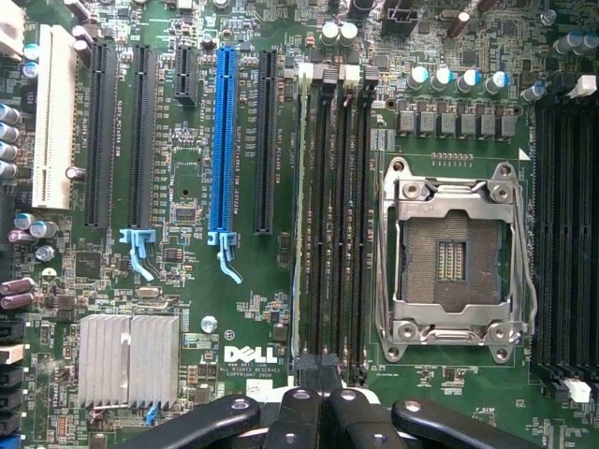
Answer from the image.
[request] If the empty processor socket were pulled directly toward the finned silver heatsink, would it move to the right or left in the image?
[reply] Left.
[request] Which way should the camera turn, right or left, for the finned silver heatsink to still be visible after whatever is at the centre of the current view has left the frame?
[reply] Left.
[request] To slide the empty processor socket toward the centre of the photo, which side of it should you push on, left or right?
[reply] Right.
